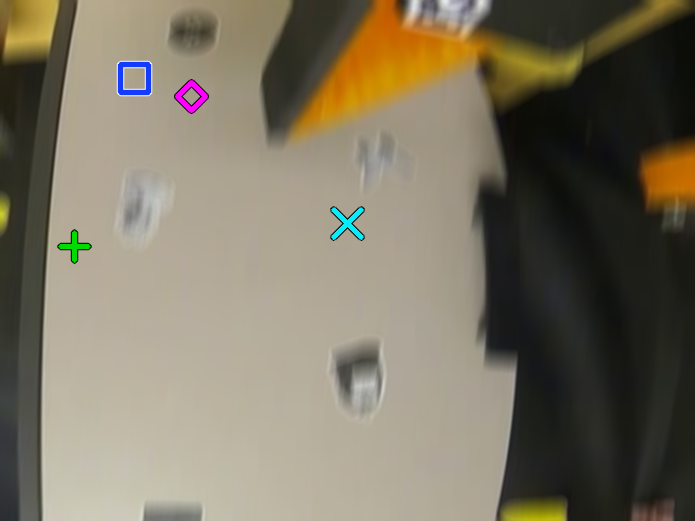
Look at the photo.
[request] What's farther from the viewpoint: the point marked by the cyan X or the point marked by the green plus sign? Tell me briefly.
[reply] Looks like the point marked by the cyan X.
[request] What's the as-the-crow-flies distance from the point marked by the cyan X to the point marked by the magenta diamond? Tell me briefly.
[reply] Best guess: 14 centimeters.
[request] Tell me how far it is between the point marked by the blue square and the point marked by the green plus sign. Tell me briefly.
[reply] ~14 centimeters
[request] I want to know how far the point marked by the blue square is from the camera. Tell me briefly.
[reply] That's 32 centimeters.
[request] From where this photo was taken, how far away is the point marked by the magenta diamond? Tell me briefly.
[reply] About 33 centimeters from the camera.
